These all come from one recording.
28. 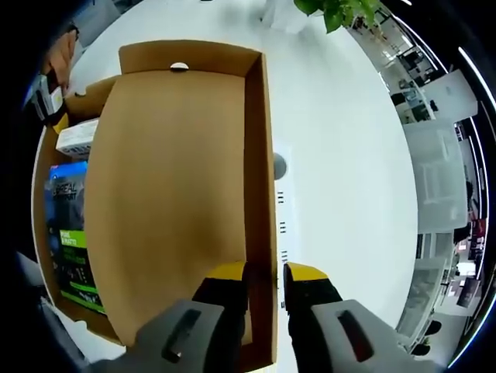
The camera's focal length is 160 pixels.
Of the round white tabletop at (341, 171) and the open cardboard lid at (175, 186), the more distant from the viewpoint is the round white tabletop.
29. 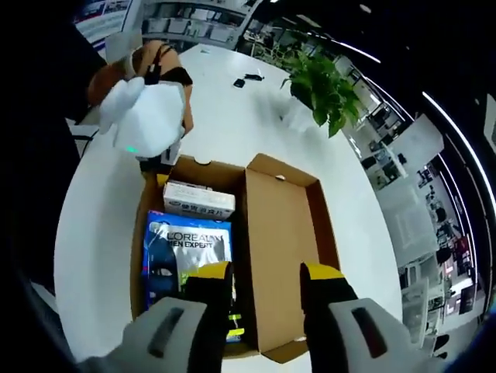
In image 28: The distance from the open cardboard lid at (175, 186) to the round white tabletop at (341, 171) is twenty-six centimetres.
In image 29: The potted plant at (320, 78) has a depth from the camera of forty-three centimetres.
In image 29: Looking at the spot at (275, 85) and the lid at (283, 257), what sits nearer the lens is the lid at (283, 257).
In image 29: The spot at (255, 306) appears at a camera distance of seventeen centimetres.
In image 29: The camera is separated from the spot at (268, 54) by three hundred ninety-two centimetres.
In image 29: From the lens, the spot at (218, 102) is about fifty-two centimetres away.
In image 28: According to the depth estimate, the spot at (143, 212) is eleven centimetres from the camera.
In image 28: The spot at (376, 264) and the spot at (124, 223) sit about forty-five centimetres from each other.
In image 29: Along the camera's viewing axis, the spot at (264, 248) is twenty-two centimetres out.
